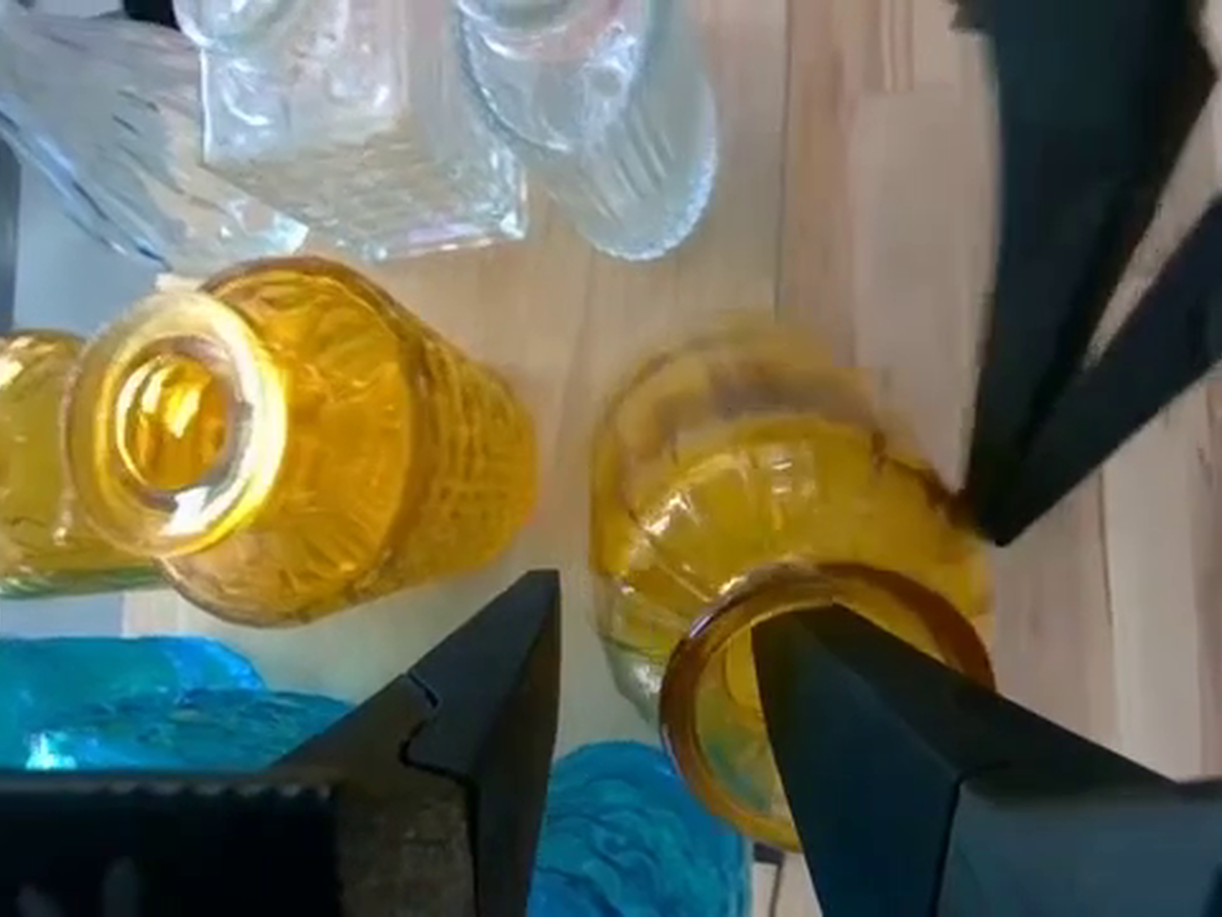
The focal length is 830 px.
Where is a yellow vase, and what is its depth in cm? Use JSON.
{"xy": [301, 454], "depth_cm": 13.6}
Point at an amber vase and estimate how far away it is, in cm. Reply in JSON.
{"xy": [772, 497], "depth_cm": 10.5}
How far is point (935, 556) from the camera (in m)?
0.107
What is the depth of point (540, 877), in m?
0.132
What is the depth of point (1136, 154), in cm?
9.7
